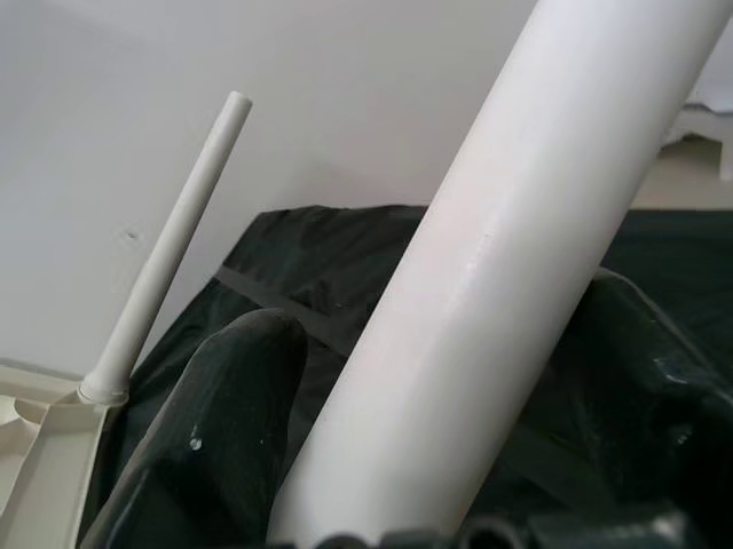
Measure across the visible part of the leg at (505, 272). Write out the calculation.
Actual span ≈ 3.0 cm
Endpoints: (419, 227), (574, 309)
Apparent span = √((574 - 419)² + (309 - 227)²) = 175 px
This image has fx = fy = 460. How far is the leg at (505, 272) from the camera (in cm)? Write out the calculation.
Distance = focal length × actual span / apparent span = 460 × 3.0 / 175 = 7.9 cm
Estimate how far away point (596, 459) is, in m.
0.074
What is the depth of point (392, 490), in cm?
7.2
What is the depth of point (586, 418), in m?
0.078
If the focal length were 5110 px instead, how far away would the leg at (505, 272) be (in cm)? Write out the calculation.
Distance = focal length × actual span / apparent span = 5110 × 3.0 / 175 = 87.6 cm
